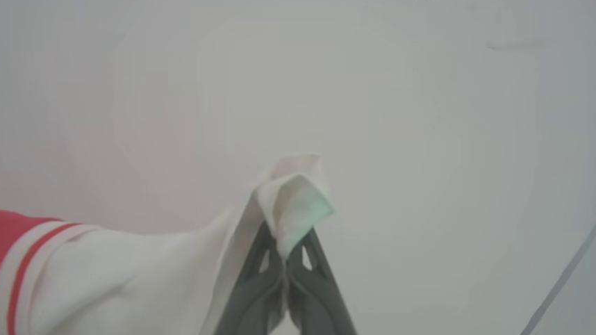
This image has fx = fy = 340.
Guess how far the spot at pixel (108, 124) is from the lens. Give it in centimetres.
41.3 cm or so.
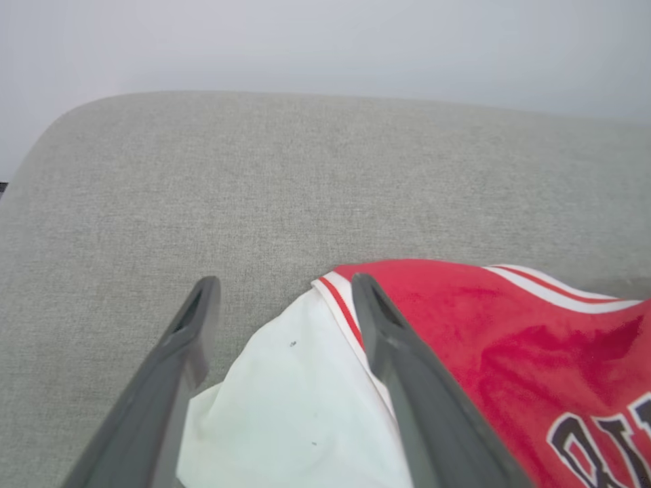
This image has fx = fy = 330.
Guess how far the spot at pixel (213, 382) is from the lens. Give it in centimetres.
18.0 cm or so.
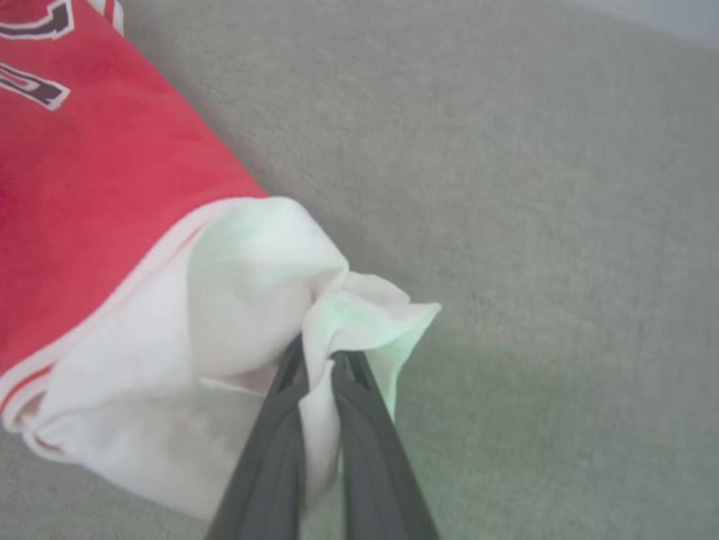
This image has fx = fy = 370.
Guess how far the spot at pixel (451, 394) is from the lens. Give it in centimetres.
15.7 cm or so.
